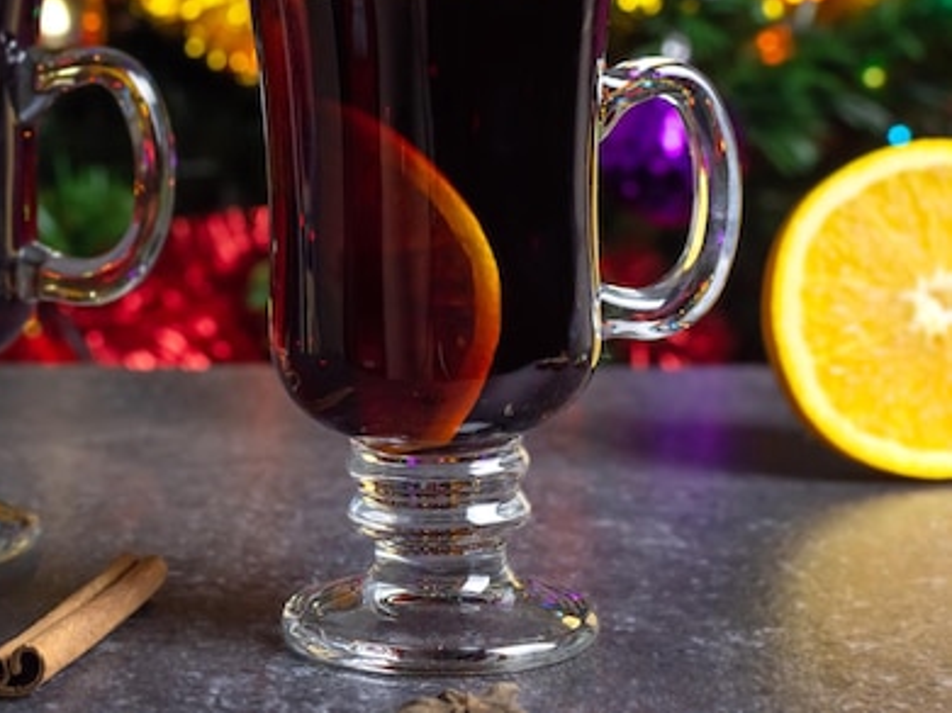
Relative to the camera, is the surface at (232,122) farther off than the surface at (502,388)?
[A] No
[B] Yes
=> [B] Yes
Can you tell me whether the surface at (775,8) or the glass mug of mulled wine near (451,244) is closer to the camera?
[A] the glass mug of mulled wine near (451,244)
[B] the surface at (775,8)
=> [A] the glass mug of mulled wine near (451,244)
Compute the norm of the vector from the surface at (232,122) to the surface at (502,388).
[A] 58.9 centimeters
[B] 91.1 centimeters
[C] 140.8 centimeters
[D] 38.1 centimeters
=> [A] 58.9 centimeters
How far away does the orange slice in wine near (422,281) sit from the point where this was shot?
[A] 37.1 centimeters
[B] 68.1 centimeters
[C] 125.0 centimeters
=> [B] 68.1 centimeters
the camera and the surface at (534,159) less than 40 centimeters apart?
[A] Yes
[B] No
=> [B] No
